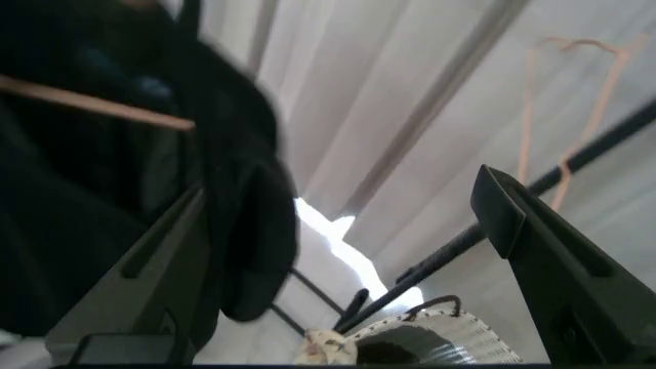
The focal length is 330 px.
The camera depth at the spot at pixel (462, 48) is 70.4 centimetres.
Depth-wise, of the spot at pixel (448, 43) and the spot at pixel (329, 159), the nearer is the spot at pixel (448, 43).
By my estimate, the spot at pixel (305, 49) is 89.6 centimetres from the camera.
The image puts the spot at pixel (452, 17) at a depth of 66.8 centimetres.
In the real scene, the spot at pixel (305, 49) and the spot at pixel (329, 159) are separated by 33.9 centimetres, point to point.
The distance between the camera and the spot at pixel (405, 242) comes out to 105.5 centimetres.
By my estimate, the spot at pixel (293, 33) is 89.8 centimetres from the camera.
